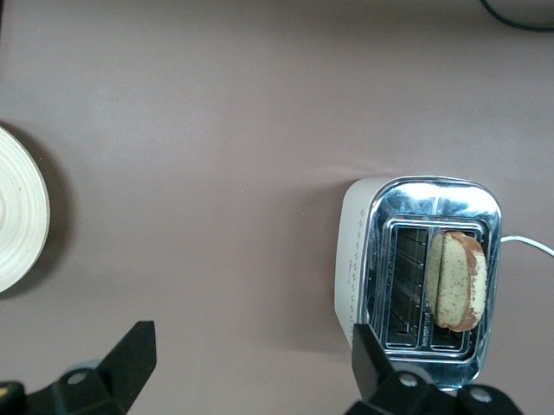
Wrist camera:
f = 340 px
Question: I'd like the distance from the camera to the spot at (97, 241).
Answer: 54.6 cm

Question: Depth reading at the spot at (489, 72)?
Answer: 53.0 cm

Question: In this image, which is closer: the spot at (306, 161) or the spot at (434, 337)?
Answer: the spot at (434, 337)

